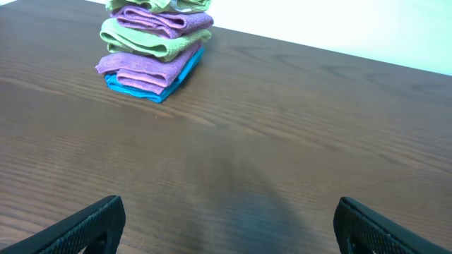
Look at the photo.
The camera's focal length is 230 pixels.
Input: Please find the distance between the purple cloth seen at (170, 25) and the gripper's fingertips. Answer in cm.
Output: 29.0 cm
